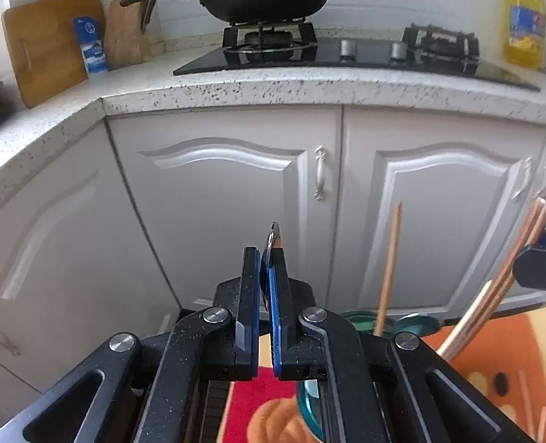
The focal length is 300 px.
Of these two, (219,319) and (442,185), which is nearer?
(219,319)

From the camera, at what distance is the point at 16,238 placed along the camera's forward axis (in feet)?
1.04

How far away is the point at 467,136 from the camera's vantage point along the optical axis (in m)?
0.43

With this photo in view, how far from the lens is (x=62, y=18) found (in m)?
0.52

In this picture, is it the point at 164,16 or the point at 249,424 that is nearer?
the point at 249,424

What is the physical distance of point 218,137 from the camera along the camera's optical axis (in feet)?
1.65

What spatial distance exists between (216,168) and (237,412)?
16.42 inches

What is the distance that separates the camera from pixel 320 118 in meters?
0.46

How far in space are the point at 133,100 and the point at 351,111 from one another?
372mm

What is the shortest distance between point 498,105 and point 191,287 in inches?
34.09

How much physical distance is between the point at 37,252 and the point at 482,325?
1.835 ft

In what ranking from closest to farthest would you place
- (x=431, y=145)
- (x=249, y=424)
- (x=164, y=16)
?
(x=249, y=424)
(x=431, y=145)
(x=164, y=16)

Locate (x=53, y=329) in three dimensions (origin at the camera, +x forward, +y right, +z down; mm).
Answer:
(388, -371, 201)

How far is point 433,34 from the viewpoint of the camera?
567 millimetres

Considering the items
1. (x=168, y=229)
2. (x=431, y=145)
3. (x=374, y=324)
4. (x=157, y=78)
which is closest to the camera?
(x=374, y=324)

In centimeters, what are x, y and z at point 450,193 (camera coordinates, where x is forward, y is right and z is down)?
(51.5, 35.3, -4.6)

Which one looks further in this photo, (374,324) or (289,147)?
(289,147)

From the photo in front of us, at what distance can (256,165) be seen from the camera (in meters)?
0.53

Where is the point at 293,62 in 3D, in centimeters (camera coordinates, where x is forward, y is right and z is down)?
(46.0, 3.8, -27.1)

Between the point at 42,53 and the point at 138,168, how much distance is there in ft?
1.46

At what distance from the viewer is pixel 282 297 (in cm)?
9.3

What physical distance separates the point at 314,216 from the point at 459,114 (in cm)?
34.0

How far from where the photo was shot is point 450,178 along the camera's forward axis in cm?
49.3
